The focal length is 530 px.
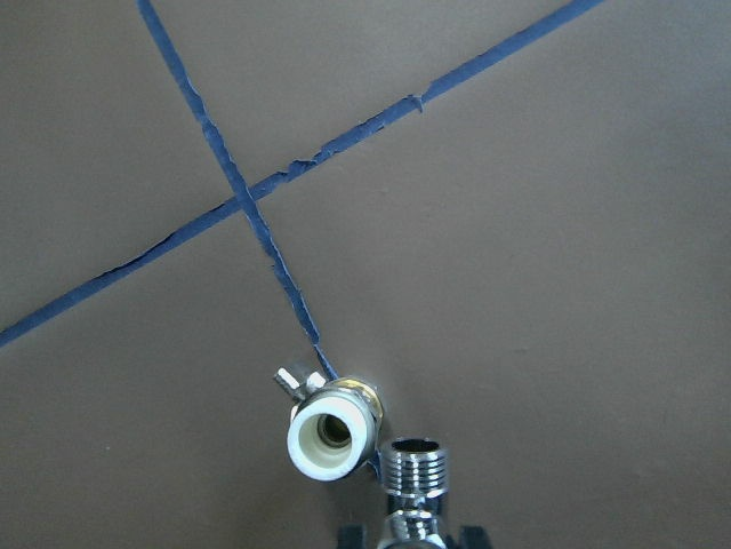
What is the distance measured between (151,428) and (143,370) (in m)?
0.038

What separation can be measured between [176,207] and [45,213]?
0.319 ft

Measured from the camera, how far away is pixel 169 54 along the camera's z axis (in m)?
0.362

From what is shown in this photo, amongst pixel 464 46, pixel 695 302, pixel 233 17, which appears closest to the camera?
pixel 695 302

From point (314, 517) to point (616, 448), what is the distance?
0.183 m

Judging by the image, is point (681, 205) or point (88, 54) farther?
point (88, 54)

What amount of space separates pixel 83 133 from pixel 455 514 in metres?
0.349

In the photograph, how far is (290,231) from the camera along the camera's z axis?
0.340m

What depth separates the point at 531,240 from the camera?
0.318 meters

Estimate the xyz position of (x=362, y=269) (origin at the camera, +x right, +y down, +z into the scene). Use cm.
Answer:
(-0.3, -0.2, 33.2)

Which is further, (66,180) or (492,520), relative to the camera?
(66,180)

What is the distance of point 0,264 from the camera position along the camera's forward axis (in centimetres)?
36.8

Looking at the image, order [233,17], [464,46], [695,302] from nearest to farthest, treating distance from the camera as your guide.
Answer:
[695,302]
[464,46]
[233,17]

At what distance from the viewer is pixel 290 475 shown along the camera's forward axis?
32.8 centimetres

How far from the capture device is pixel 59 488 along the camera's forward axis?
348 mm

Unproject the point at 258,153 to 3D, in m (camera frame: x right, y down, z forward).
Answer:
(-0.071, -0.078, 0.347)

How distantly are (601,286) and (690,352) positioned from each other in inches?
2.39

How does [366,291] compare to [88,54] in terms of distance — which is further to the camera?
[88,54]

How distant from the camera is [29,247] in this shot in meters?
0.366

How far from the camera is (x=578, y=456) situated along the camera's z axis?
30.4cm

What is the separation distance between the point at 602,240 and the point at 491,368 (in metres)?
0.100

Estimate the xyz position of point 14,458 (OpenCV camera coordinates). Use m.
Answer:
(-0.238, 0.125, 0.355)

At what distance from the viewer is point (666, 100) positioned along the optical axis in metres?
0.313
